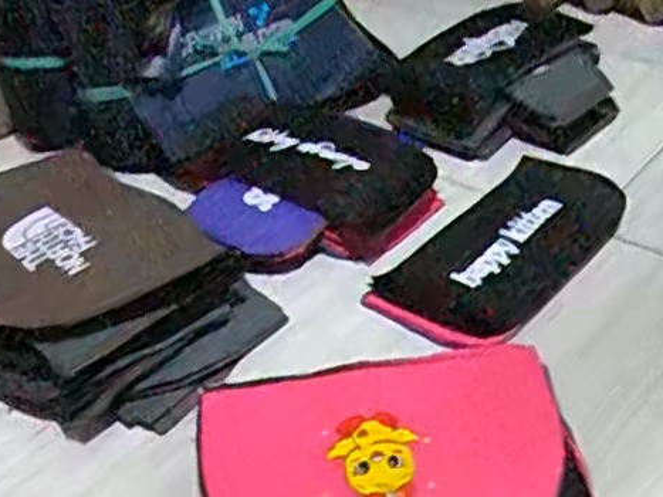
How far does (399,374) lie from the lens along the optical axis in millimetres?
775

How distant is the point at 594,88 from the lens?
1.206 metres

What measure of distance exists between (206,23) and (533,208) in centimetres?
49.0

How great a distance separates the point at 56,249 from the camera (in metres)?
0.895

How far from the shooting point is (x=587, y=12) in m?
1.490

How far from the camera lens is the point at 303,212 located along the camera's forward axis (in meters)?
1.007

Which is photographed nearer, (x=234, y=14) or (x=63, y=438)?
(x=63, y=438)

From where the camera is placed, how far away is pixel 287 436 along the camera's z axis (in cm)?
73.1

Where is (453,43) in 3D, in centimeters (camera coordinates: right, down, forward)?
(17.0, -28.5, 122.7)

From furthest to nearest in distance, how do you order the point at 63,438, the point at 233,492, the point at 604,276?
the point at 604,276 > the point at 63,438 > the point at 233,492

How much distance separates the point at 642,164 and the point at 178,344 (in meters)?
0.618

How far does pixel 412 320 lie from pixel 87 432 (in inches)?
13.35

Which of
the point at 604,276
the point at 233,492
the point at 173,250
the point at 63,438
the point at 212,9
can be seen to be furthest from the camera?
the point at 212,9

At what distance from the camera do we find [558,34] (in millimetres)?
1236

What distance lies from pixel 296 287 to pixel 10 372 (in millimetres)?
294

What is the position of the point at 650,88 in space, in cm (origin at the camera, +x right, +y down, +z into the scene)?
(44.4, -22.2, 122.1)

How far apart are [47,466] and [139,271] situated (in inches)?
10.81

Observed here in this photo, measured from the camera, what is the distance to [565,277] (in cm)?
91.1

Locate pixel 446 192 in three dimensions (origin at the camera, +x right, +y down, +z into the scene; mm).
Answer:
(132, -65, 1017)

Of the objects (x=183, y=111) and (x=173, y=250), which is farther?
(x=183, y=111)

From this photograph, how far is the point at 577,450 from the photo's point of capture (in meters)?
0.695

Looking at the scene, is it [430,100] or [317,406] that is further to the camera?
[430,100]

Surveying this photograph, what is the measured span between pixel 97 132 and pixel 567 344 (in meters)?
0.696
